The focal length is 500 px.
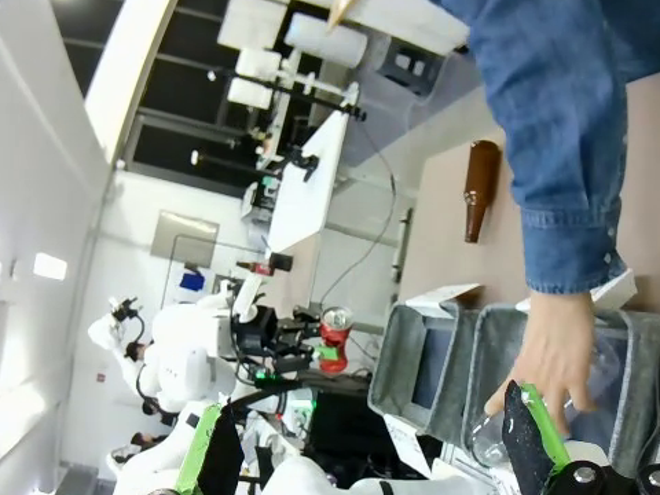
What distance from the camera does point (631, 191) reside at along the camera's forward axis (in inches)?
22.89

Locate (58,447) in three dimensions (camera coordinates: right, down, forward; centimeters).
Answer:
(-301.2, 212.5, 467.3)

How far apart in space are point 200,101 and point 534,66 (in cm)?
581.0

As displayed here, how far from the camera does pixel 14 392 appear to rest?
3.036m

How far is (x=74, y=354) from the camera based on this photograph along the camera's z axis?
198.62 inches

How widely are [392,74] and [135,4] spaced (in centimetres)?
332.5

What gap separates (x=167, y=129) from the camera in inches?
223.26

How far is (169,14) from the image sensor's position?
17.117 feet

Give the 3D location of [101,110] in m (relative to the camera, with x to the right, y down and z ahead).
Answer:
(-2.429, -1.486, 4.876)

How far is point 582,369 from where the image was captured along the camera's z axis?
40.7 centimetres

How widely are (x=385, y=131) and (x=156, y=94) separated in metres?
3.049

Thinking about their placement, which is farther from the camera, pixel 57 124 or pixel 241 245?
pixel 241 245

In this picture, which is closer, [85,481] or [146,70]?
[85,481]

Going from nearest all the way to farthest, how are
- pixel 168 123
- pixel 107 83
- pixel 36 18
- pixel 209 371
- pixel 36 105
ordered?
pixel 209 371 → pixel 36 18 → pixel 36 105 → pixel 107 83 → pixel 168 123

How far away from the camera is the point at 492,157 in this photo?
0.899m

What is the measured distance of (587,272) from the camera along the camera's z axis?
40.0cm

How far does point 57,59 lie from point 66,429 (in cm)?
400.8

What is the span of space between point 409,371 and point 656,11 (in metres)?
0.794

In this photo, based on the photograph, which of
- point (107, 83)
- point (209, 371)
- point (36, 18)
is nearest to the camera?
point (209, 371)

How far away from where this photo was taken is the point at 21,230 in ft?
9.852

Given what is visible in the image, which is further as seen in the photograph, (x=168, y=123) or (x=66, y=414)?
(x=168, y=123)

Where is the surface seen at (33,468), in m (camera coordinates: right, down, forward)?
(-2.747, 1.951, 3.745)

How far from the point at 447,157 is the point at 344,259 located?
4.933ft
